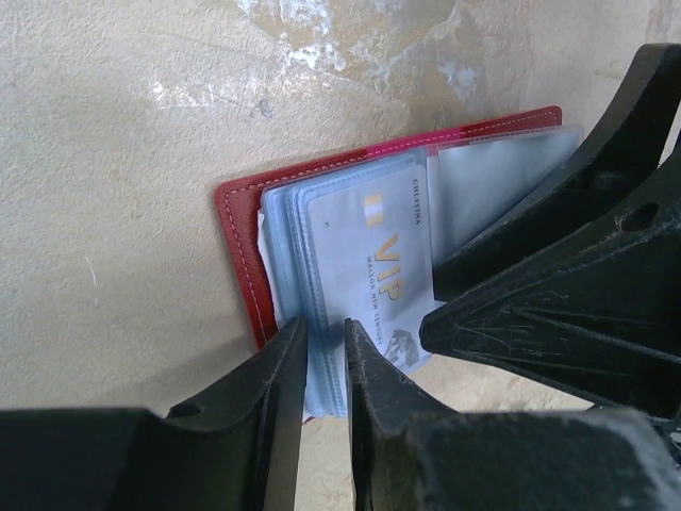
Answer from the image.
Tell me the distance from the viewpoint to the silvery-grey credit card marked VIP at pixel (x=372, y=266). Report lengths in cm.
Looks like 15.6 cm.
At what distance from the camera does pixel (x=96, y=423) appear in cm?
Maybe 3.2 cm.
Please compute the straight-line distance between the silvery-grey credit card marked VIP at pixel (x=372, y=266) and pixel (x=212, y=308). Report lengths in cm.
~5.9 cm
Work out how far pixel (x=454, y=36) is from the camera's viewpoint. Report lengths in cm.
Around 16.4 cm.
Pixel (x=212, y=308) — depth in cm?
Its depth is about 14.3 cm.
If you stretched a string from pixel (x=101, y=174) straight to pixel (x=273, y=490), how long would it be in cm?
Roughly 9.7 cm.
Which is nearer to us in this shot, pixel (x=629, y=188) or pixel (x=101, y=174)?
Pixel (x=101, y=174) is nearer the lens.
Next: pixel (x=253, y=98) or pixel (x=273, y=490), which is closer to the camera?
The nearer one is pixel (x=273, y=490).
